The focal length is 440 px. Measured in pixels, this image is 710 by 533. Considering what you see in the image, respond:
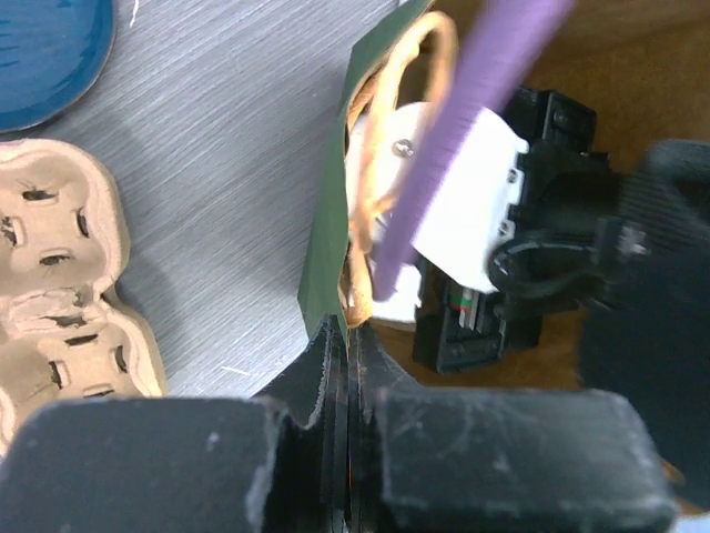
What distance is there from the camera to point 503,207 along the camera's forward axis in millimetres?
161

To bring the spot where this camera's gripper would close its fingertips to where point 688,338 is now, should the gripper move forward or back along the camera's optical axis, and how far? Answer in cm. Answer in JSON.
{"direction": "back", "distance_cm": 7.0}

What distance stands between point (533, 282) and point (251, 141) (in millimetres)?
267

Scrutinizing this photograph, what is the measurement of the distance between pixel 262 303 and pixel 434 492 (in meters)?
0.355

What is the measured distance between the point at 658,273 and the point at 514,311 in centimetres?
10.1

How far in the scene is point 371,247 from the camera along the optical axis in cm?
12.4

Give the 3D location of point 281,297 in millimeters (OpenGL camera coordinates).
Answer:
(-65, -24, -377)

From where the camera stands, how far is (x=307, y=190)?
37.4 centimetres

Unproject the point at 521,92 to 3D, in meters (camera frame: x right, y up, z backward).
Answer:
(0.074, 0.079, -0.194)

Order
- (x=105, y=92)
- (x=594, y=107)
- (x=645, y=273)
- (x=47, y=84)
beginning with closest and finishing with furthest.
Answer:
(x=645, y=273) → (x=594, y=107) → (x=47, y=84) → (x=105, y=92)

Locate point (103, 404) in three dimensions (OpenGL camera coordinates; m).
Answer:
(-0.020, -0.011, -0.033)

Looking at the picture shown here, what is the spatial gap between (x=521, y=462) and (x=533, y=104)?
20.2cm

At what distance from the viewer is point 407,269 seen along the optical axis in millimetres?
139

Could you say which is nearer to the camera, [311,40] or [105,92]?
[105,92]

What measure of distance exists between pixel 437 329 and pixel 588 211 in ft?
0.241

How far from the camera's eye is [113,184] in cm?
28.6

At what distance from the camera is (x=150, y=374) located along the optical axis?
11.47 inches

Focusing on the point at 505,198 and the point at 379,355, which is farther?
the point at 505,198

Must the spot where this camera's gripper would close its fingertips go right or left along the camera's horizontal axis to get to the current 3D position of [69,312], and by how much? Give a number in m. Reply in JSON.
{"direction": "left", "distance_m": 0.175}

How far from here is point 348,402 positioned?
78 millimetres

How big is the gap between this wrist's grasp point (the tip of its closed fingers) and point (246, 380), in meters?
0.257

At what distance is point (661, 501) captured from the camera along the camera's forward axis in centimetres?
2.9

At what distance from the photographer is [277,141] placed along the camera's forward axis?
0.363 metres

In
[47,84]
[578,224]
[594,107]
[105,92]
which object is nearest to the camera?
[578,224]

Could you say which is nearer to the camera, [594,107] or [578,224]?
[578,224]

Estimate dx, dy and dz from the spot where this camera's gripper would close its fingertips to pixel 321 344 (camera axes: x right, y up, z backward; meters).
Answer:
(-0.006, -0.001, 0.038)

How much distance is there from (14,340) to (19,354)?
0.011 metres
